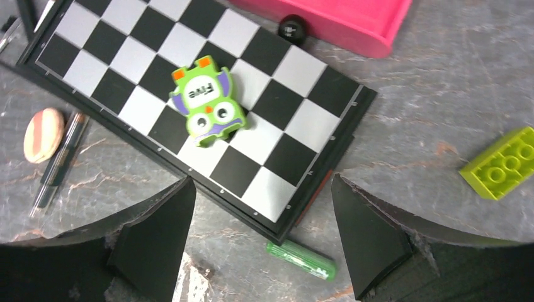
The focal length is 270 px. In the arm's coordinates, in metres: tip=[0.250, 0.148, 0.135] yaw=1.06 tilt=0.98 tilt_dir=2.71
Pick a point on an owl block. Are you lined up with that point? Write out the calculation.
Owl block: pixel (201, 95)
Where the gripper would land if lowered straight down: (274, 179)
Offset right in the picture ~ -0.062 m
Offset up in the picture ~ 0.071 m
Picture right, in the arm's axes = (cos(yaw), sin(yaw)) = (cos(1.06), sin(1.06)) = (0.489, 0.872)
Picture up, in the arm's axes = (-sin(yaw), cos(yaw)) = (-0.872, 0.489)
Move = offset right * picture right + offset up * picture up = -0.062 * (0.489, 0.872) + 0.071 * (-0.872, 0.489) = (-0.092, -0.019) m
Goal = tip + move = (0.250, 0.148) + (-0.092, -0.019) = (0.158, 0.129) m
Length of the move = sqrt((-0.092)**2 + (-0.019)**2) = 0.094 m
Lined up (within 0.02 m)? 0.094 >= 0.02, so no
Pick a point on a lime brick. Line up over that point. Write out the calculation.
Lime brick: pixel (501, 168)
Where the gripper would land if lowered straight down: (274, 179)
Offset right in the picture ~ 0.198 m
Offset up in the picture ~ 0.010 m
Picture right, in the arm's axes = (cos(yaw), sin(yaw)) = (cos(1.06), sin(1.06)) = (0.489, 0.872)
Picture up, in the arm's axes = (-sin(yaw), cos(yaw)) = (-0.872, 0.489)
Move = offset right * picture right + offset up * picture up = 0.198 * (0.489, 0.872) + 0.010 * (-0.872, 0.489) = (0.088, 0.178) m
Goal = tip + move = (0.250, 0.148) + (0.088, 0.178) = (0.338, 0.326) m
Length of the move = sqrt(0.088**2 + 0.178**2) = 0.199 m
Lined up already (within 0.02 m)? 0.199 >= 0.02, so no
